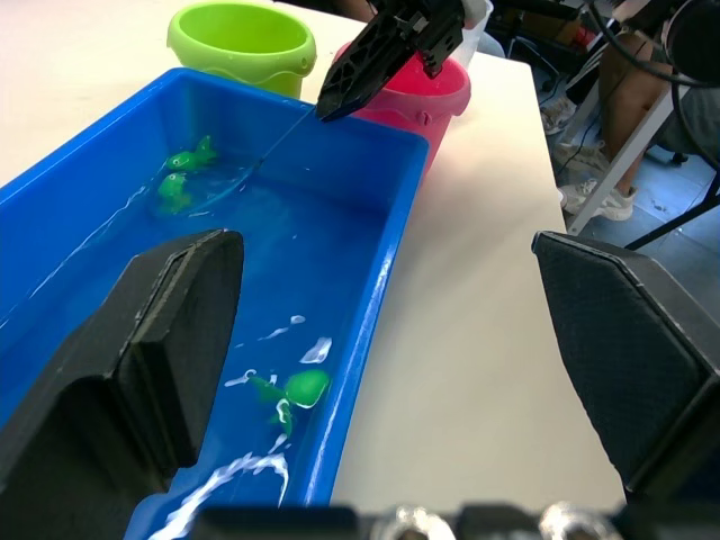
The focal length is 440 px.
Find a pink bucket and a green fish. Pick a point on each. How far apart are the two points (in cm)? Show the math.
Pink bucket: at (419, 104), depth ≈ 30.0 cm
Green fish: at (188, 160), depth ≈ 32.4 cm
Difference in the image plane ≈ 17.0 cm
Depth difference = 32.4 − 30.0 = 2.4 cm
Total distance = √(difference in the image plane² + depth difference²) = √(17.0² + 2.4²) = 17.2 cm
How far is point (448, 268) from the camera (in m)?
0.33
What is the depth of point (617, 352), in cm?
7.0
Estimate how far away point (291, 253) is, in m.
0.29
